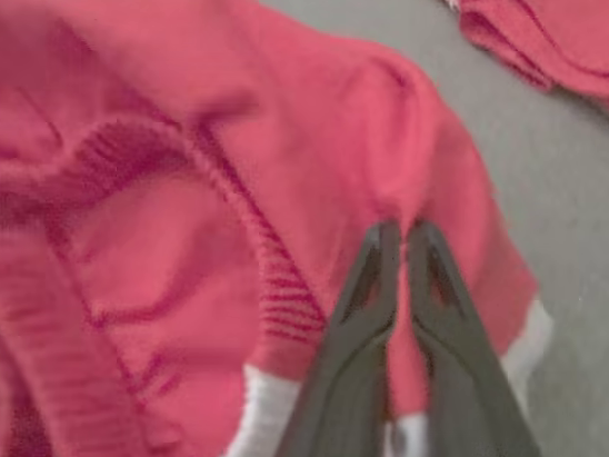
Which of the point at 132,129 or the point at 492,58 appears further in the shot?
the point at 492,58

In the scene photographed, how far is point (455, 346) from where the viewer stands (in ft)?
0.238

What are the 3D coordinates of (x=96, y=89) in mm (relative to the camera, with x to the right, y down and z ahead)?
(-46, -31, 129)

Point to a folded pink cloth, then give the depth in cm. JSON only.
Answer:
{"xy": [591, 35], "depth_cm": 27.4}

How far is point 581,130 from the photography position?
0.256 metres

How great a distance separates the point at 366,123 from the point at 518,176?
0.131 metres

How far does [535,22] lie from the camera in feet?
0.907

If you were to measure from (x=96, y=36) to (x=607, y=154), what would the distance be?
9.09 inches

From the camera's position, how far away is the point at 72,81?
0.130 metres

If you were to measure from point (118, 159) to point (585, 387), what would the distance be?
0.503 feet

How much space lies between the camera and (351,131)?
122 mm

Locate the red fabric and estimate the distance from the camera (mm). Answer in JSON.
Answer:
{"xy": [135, 132], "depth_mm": 127}

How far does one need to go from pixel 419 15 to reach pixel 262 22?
0.691 ft

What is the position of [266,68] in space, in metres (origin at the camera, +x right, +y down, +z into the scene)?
(-0.008, -0.036, 0.124)

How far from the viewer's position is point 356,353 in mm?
75

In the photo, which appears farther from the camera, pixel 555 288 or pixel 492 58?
pixel 492 58

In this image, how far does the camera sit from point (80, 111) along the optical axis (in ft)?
0.437

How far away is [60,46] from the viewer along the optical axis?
0.125 meters
